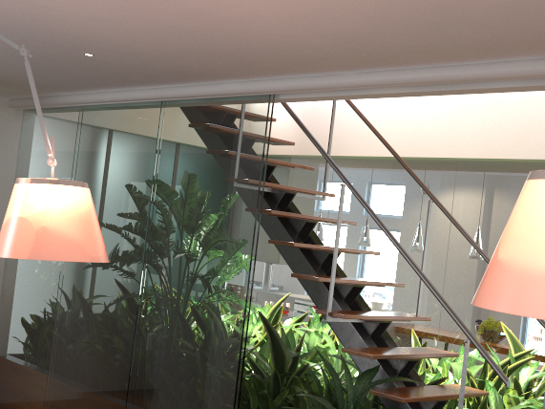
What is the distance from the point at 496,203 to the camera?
6312 mm

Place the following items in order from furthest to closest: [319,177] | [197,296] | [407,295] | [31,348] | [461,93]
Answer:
1. [319,177]
2. [407,295]
3. [31,348]
4. [197,296]
5. [461,93]

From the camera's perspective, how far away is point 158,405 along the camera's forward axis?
4878 millimetres

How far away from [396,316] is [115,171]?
202 cm

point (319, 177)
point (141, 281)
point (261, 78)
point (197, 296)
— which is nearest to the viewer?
point (261, 78)

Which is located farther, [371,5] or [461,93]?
[461,93]

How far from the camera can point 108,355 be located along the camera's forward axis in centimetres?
526

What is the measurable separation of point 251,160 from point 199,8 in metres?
1.52

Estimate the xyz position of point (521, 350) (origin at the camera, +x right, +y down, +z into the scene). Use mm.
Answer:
(1578, 928, 5554)

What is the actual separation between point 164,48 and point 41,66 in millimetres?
1170

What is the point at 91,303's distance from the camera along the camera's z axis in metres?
5.45

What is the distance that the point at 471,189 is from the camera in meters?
6.47

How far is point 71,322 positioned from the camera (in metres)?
5.59

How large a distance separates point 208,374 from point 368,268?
2698 millimetres

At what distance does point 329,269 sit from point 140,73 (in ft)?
5.16

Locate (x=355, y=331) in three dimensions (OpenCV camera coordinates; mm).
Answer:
(441, 678, 4593)

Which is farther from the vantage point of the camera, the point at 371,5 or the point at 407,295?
the point at 407,295

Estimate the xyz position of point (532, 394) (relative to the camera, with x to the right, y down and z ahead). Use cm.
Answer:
(165, 121, 558)

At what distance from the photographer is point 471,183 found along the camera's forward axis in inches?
255

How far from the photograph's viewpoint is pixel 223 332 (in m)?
4.57

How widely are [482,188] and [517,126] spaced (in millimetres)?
551

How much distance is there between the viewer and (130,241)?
5229mm
